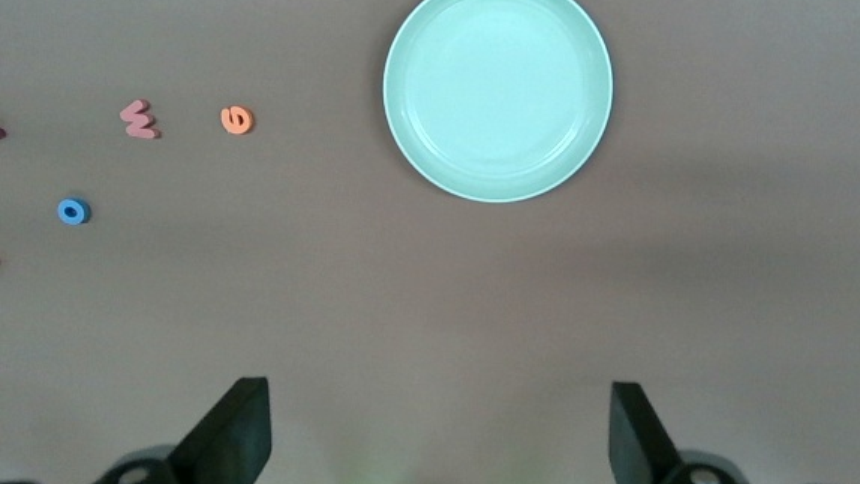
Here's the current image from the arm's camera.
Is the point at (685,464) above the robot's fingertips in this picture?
no

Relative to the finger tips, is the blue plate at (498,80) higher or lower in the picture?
higher

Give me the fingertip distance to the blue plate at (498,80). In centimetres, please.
38.9

